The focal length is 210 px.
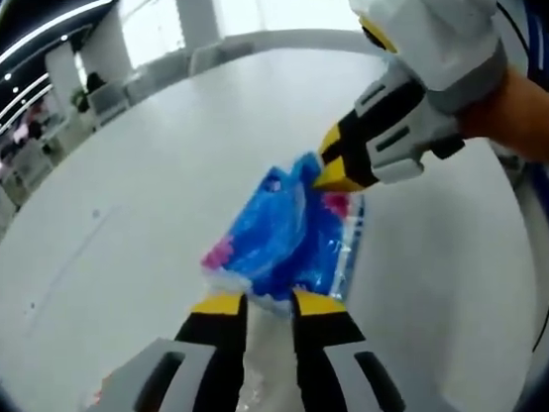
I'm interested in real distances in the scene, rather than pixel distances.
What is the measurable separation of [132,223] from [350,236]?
0.238 m

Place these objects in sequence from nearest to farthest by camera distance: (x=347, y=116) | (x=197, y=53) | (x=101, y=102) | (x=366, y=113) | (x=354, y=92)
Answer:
(x=366, y=113) → (x=347, y=116) → (x=354, y=92) → (x=197, y=53) → (x=101, y=102)

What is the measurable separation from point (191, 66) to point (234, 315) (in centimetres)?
116.2

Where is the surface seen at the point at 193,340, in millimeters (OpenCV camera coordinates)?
(-31, 52, 65)

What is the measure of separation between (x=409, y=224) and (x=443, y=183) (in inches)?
3.97

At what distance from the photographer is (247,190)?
0.747 ft

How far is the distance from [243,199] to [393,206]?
6.21 inches

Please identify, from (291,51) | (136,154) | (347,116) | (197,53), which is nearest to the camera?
(347,116)

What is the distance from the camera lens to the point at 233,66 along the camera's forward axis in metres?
0.844

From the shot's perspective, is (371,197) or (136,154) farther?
(136,154)

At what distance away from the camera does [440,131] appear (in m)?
0.081

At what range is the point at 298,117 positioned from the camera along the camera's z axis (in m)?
0.342

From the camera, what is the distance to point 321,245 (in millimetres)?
157

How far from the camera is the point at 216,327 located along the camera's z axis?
0.246 feet

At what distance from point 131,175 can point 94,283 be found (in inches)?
7.44

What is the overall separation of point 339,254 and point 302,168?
0.075 metres

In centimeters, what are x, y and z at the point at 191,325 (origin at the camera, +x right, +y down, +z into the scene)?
(-3.5, 5.1, 7.5)

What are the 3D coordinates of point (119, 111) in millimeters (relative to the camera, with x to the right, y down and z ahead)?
(-1749, -1074, 1727)

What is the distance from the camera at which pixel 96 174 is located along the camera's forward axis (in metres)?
0.311

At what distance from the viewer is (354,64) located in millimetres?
718

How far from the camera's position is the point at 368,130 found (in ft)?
0.479

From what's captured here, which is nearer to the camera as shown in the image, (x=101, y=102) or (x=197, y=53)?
(x=197, y=53)

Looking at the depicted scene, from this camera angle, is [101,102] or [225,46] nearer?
[101,102]
